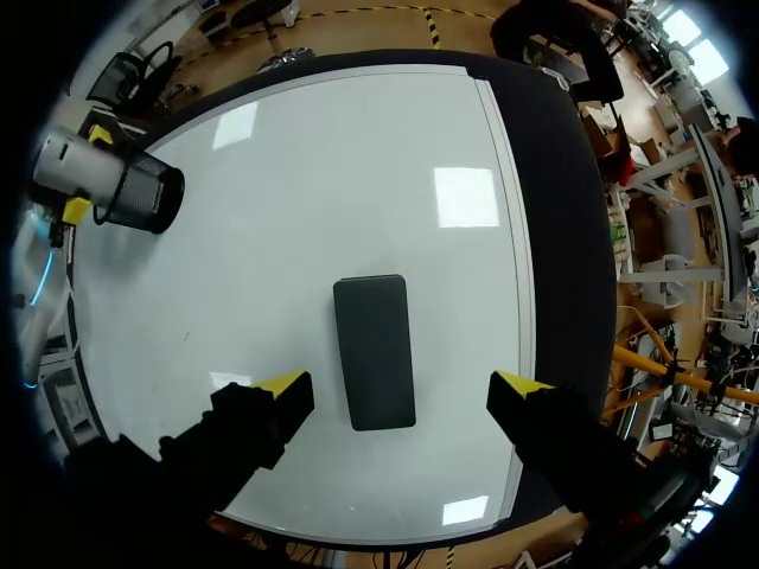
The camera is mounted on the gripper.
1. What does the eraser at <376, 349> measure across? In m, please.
0.046 metres
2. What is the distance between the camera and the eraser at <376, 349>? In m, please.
0.158 metres
